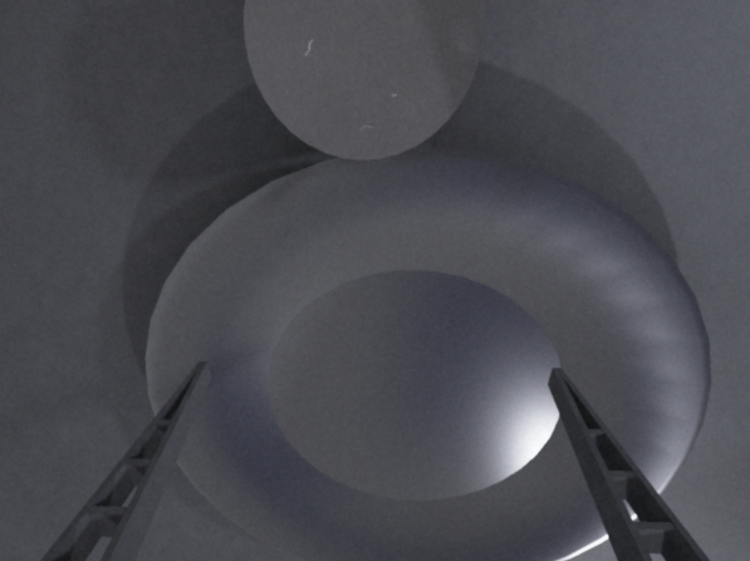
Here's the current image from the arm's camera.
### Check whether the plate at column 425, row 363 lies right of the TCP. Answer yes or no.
yes

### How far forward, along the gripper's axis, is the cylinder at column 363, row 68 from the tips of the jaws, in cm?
About 3.1 centimetres.

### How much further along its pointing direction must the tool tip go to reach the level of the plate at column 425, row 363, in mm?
Approximately 61 millimetres.

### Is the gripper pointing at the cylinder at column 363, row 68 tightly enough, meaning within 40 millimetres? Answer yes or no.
no

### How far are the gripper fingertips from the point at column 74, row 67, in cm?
approx 15.9 centimetres

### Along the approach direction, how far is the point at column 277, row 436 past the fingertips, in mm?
59 millimetres or so.

